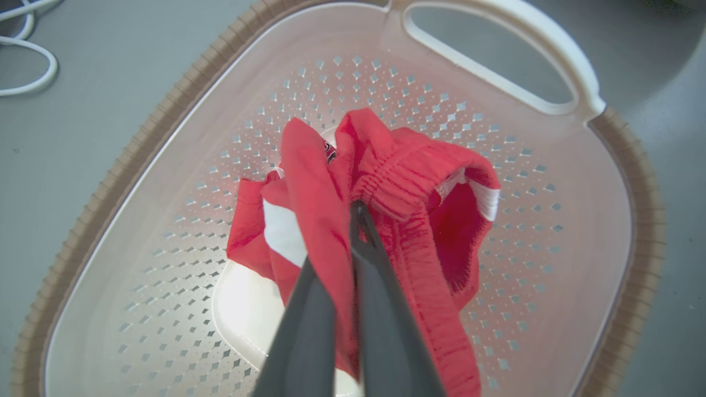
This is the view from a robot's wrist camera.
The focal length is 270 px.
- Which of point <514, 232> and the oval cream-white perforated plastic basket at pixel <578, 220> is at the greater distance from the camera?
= point <514, 232>
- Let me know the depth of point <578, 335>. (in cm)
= 12.0
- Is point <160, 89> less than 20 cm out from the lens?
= nope
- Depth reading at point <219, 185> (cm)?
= 20.6
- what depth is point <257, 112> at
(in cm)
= 19.0
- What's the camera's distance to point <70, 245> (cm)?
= 12.9
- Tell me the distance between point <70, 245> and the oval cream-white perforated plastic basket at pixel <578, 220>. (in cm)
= 26.3
